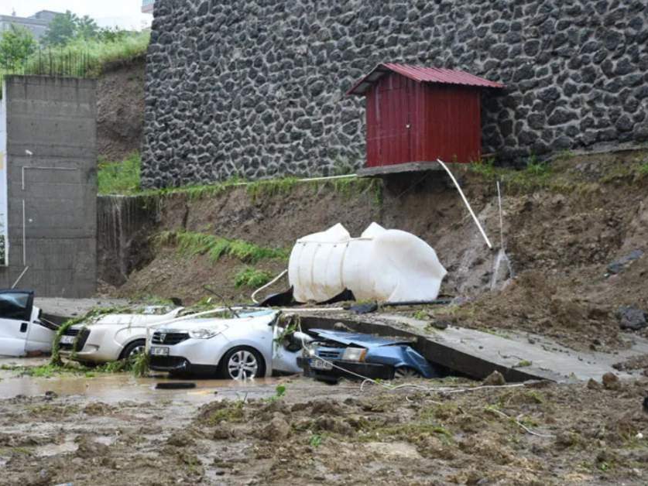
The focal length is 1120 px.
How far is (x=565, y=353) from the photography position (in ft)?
49.4

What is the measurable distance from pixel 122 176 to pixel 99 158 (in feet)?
13.7

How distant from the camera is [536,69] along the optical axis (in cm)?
2226

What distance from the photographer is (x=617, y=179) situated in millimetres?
19915

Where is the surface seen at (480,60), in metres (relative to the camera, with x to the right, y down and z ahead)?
(3.26, -3.80, 23.47)

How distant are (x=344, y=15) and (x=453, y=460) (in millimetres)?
20069

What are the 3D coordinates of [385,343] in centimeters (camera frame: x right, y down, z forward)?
(81, 132, 1474)

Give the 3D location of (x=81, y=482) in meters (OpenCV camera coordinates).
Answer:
(-1.67, 1.65, 7.68)

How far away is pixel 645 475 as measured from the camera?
8.10 metres

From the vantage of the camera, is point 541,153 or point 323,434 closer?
point 323,434

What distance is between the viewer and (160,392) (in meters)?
14.1

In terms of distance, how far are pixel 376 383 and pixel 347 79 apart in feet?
46.8

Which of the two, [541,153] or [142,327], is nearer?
[142,327]

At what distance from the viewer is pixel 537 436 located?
9.63 metres

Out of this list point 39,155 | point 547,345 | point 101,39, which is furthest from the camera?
point 101,39

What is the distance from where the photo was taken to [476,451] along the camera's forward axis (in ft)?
28.7

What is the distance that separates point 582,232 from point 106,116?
24.5 meters

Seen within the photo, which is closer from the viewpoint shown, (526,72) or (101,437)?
(101,437)

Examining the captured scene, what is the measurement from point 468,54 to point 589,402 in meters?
13.5

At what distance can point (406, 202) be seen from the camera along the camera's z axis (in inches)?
918

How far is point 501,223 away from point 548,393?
365 inches

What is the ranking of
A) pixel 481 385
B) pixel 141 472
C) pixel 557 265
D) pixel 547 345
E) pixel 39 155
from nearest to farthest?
pixel 141 472, pixel 481 385, pixel 547 345, pixel 557 265, pixel 39 155

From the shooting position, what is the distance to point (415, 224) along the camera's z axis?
2283 cm
